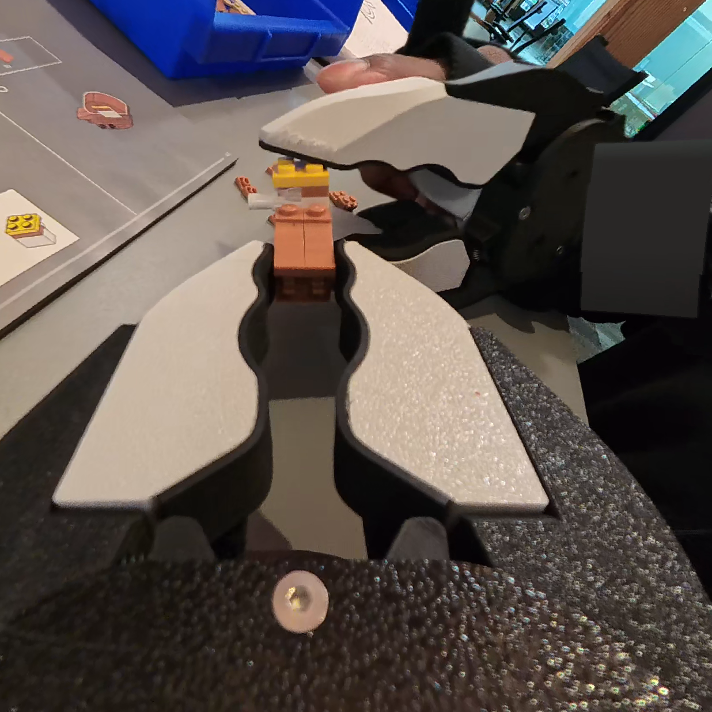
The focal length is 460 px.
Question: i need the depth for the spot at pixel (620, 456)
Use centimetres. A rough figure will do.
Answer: The depth is 33 cm.

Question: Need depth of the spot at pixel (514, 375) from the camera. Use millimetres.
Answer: Approximately 88 mm.

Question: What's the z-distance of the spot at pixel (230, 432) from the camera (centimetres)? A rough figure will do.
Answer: It's 7 cm away.

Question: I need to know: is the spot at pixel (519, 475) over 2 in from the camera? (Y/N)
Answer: Y.

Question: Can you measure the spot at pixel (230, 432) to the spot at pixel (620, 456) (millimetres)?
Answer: I'd say 320 mm.

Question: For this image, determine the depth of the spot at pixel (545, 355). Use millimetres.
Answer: Roughly 368 mm.

